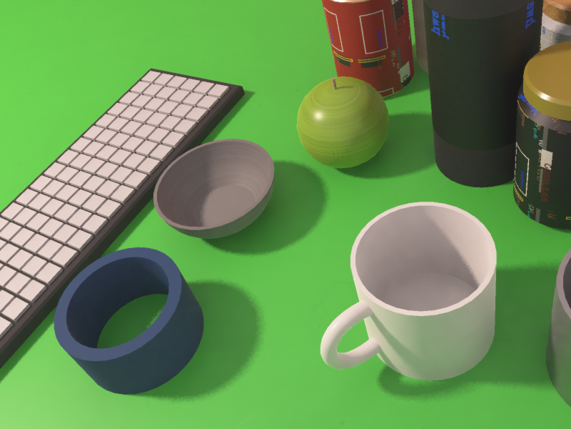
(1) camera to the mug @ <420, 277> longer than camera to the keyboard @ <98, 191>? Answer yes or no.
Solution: no
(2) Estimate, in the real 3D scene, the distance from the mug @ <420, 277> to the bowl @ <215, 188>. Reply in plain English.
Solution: Around 0.206 m.
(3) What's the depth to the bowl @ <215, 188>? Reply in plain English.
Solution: I'd estimate 0.554 m.
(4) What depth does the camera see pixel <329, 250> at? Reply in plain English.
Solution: About 0.483 m.
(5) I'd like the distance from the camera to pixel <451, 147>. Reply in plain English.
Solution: Depth: 0.474 m.
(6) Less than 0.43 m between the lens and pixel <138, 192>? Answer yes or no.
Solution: no
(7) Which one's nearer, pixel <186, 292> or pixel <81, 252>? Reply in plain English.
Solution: It looks like pixel <186, 292> is nearer.
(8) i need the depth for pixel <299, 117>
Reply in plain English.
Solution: 0.514 m or so.
